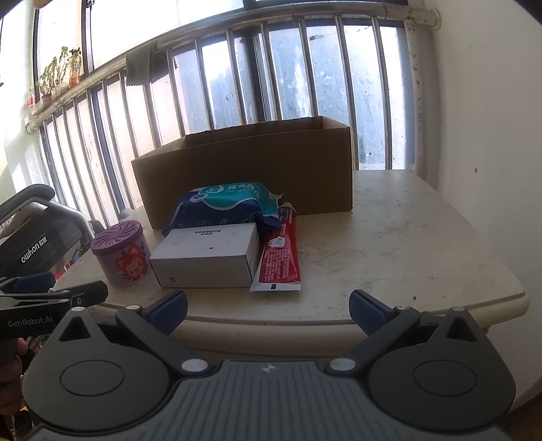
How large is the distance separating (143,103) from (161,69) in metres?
0.163

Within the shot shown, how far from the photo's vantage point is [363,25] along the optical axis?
55.4 centimetres

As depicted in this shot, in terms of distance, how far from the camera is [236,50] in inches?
26.83

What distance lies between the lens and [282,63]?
0.688 m

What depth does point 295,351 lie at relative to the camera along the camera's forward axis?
0.160m

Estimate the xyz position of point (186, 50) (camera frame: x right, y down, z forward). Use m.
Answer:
(-0.298, -0.637, 0.679)

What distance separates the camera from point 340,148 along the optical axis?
27.9 centimetres

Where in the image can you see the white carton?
[206, 255]

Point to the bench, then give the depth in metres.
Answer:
(390, 244), 0.245 metres

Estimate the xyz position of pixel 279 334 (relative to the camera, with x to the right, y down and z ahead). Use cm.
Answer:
(0.6, 7.1, 16.8)

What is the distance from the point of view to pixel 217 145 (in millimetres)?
285

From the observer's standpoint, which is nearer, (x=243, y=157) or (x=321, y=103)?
(x=243, y=157)

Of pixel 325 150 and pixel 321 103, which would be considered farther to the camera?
pixel 321 103

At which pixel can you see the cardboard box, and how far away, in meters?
[243, 176], 0.300 meters

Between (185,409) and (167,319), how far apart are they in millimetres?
68

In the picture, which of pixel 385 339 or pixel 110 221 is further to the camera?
pixel 110 221

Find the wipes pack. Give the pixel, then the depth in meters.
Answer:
(227,207), 0.251 meters

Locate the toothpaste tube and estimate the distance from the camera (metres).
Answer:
(280, 255), 0.230 metres

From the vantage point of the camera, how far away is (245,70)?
72.0cm

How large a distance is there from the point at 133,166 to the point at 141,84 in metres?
0.658

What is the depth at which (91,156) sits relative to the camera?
3.117 feet

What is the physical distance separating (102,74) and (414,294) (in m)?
1.190
